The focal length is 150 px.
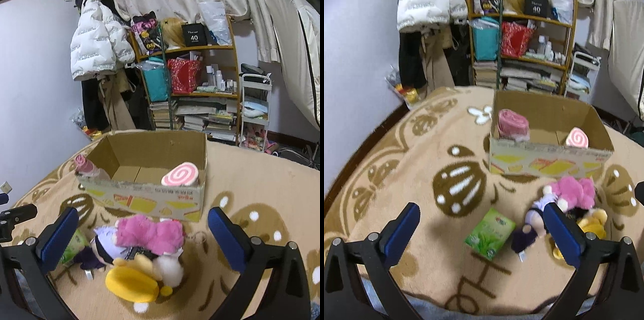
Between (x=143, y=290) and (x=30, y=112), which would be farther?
(x=30, y=112)

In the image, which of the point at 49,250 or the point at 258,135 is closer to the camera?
the point at 49,250

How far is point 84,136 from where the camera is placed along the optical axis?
4.308 feet

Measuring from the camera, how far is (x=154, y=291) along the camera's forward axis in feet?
0.464

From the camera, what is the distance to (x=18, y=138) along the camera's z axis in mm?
808

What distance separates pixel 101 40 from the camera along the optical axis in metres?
0.697

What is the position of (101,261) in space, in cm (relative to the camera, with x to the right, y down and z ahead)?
(-9.5, 17.4, 20.9)

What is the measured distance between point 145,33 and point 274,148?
4.079 ft

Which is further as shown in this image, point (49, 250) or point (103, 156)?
point (103, 156)

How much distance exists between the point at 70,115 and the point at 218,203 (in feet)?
4.341

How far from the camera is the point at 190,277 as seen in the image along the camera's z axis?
19.2 centimetres

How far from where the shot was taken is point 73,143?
123.4cm

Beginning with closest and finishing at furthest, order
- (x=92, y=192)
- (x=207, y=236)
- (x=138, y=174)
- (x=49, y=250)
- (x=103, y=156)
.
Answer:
(x=49, y=250), (x=207, y=236), (x=92, y=192), (x=103, y=156), (x=138, y=174)

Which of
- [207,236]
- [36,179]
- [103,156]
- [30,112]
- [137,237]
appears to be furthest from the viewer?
[36,179]

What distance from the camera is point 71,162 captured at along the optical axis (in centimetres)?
54.2

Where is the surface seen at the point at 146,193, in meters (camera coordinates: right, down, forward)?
(-0.021, 0.053, 0.241)

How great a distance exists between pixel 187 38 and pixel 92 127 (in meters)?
0.997

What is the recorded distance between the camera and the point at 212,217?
0.101 metres

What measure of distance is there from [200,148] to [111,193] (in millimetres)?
204

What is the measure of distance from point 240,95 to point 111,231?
1006 millimetres

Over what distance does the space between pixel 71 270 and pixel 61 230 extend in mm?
252

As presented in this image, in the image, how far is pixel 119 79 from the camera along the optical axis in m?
1.060

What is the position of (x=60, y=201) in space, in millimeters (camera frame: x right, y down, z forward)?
(-279, 118, 356)
